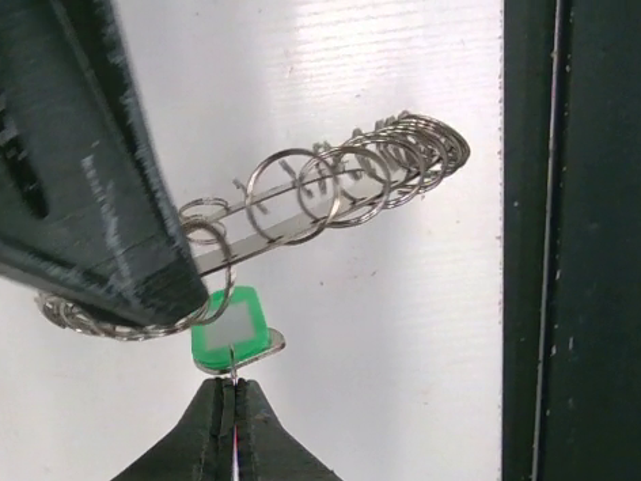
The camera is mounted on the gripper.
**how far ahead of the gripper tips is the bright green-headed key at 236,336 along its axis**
2.0 centimeters

